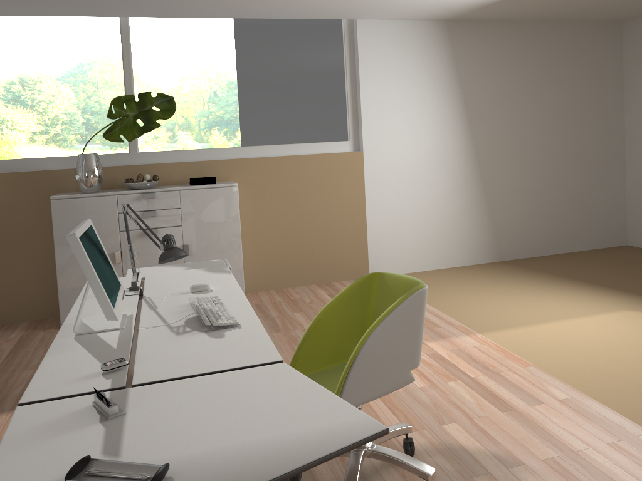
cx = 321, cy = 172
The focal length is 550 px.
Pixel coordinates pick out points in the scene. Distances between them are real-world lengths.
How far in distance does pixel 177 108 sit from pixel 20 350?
239 cm

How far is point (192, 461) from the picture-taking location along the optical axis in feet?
4.19

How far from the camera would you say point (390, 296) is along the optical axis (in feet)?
7.99

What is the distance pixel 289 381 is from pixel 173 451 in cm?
44

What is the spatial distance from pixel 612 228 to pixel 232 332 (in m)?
5.78

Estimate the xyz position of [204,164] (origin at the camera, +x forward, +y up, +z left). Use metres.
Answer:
(5.16, 0.07, 1.09)

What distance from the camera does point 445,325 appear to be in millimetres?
4111

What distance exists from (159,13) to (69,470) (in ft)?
14.0

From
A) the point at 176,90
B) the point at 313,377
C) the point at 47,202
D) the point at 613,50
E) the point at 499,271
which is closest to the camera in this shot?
the point at 313,377

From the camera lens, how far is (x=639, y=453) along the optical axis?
2.38m

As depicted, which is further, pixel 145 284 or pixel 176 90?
pixel 176 90

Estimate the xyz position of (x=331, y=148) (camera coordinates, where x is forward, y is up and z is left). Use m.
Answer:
(5.61, 0.24, -0.11)

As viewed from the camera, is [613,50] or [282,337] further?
[613,50]

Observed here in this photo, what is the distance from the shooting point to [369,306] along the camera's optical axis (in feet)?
8.26

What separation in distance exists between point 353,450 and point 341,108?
3.84m

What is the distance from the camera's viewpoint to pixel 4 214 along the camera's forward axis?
4.72m

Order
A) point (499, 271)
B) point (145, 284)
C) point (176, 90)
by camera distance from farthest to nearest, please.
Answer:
point (499, 271), point (176, 90), point (145, 284)

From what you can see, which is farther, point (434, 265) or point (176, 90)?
point (434, 265)

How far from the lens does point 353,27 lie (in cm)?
562

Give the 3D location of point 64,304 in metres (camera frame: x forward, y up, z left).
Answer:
(4.53, -1.09, 2.10)

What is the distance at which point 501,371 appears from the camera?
10.8 feet

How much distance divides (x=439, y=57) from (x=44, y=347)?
449cm

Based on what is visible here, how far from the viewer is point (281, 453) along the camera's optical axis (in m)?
1.29
